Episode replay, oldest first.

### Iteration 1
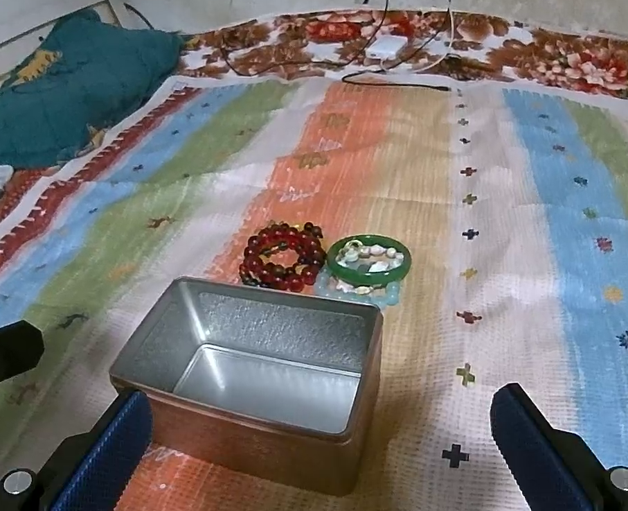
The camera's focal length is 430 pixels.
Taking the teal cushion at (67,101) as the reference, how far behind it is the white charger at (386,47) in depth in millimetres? 202
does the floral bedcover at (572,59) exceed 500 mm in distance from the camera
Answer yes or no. yes
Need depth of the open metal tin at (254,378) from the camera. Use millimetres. 288
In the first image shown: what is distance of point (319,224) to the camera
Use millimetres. 427
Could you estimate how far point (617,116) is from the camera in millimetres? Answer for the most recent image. 608

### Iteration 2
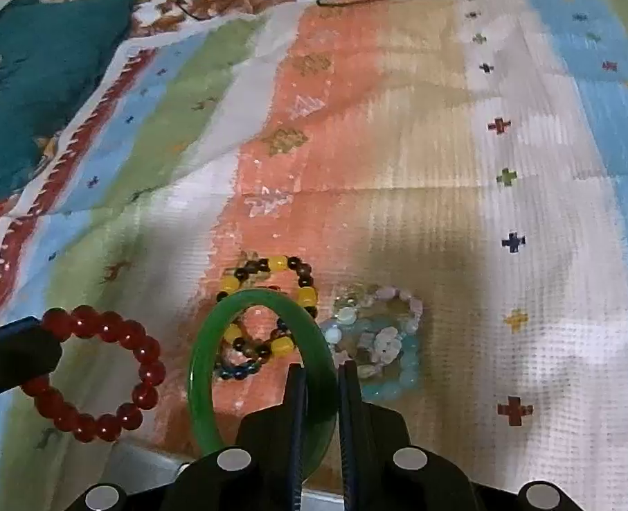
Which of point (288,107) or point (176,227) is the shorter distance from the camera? point (176,227)
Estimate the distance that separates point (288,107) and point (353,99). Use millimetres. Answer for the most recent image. 70

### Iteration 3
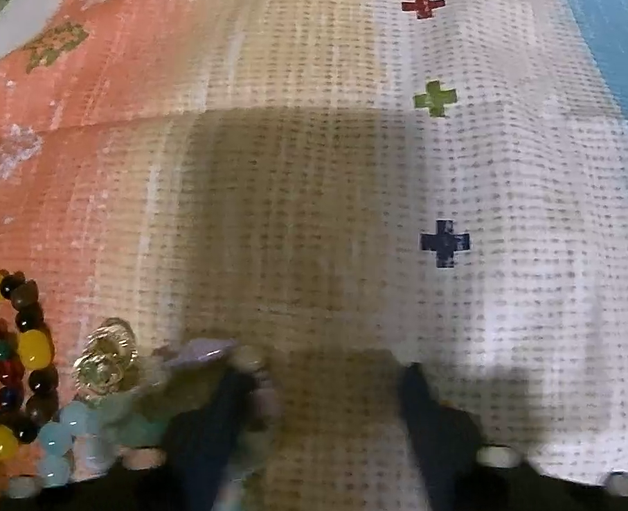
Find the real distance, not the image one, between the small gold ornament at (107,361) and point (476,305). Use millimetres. 117
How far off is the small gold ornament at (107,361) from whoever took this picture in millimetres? 123
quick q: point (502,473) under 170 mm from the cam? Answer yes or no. yes
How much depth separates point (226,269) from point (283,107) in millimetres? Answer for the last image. 20
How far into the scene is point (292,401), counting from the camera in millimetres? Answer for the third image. 115
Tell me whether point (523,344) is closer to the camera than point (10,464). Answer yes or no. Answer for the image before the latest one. yes
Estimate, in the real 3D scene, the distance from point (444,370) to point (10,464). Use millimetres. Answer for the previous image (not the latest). 368
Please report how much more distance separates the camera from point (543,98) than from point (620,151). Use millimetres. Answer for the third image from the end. 155
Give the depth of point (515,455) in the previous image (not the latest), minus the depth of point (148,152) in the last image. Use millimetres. 36
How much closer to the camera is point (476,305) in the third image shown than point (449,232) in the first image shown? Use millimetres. 276
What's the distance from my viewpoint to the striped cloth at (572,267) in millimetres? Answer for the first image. 333
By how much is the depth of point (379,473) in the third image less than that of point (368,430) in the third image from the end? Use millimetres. 137
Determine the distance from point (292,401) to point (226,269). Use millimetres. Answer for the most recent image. 46
